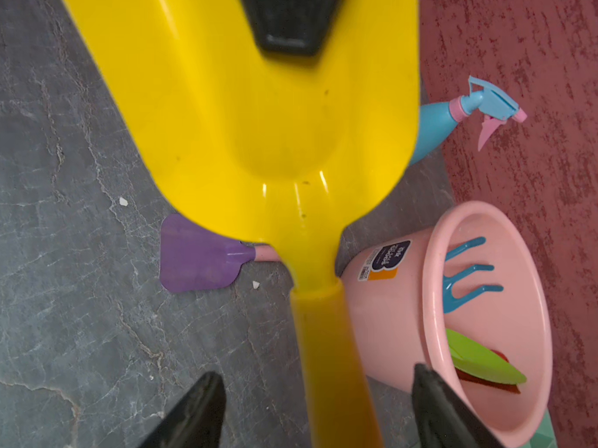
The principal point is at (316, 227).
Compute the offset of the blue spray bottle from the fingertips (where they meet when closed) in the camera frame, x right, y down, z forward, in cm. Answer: (18.0, -19.3, 32.5)
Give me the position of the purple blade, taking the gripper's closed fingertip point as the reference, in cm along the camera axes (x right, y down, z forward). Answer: (-12.2, -1.4, 21.4)
